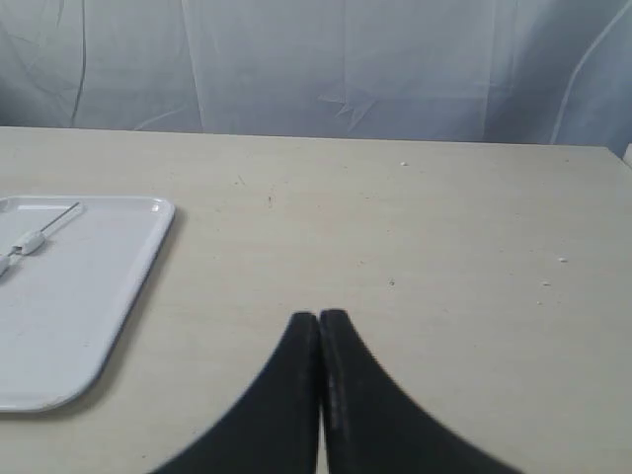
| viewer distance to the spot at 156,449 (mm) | 286 |
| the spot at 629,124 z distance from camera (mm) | 754 |
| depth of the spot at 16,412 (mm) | 304 |
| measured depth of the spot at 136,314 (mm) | 379 |
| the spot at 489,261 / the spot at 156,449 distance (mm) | 312 |
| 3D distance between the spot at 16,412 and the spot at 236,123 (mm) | 605 |
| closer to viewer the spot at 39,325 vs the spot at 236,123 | spot at 39,325 |
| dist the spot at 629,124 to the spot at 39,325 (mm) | 820 |
